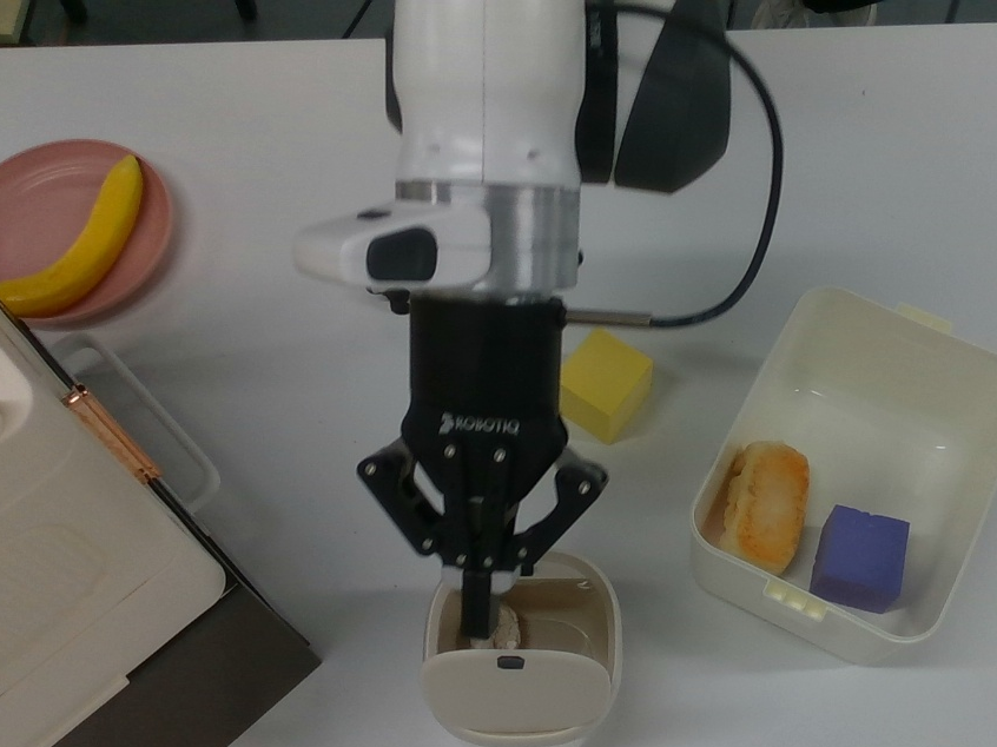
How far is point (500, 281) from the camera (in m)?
0.472
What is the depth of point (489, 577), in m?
0.536
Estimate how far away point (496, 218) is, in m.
0.465
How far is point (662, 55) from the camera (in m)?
0.537
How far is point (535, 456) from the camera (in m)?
0.517
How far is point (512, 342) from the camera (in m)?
0.486
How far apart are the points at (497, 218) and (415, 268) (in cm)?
4.3
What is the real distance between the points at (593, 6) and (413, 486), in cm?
26.7
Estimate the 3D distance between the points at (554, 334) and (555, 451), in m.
0.058
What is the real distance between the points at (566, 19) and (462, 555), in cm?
26.1
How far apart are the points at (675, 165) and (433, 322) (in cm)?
16.4
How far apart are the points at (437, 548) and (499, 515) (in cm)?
4.0
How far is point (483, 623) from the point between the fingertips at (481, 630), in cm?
1.5
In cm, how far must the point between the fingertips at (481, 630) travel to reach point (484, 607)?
2.2
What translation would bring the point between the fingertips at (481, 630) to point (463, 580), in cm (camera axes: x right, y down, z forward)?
-0.7, -2.8, -1.2
